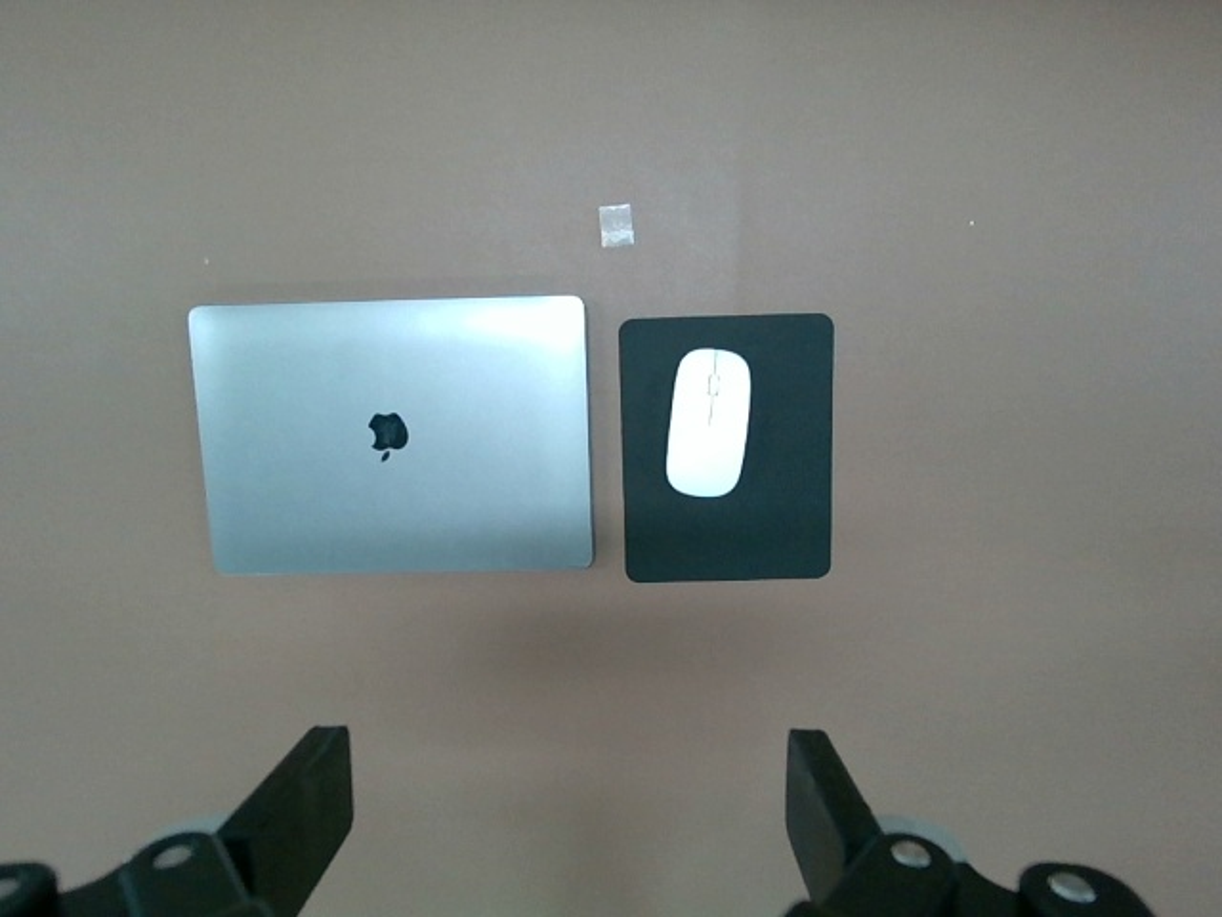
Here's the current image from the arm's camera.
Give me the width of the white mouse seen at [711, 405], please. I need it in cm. Approximately 6.0 centimeters
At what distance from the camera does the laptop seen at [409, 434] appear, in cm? Approximately 56.6 centimeters
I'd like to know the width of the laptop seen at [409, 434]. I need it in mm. Approximately 207 millimeters
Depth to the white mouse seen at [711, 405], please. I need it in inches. Approximately 22.4 inches
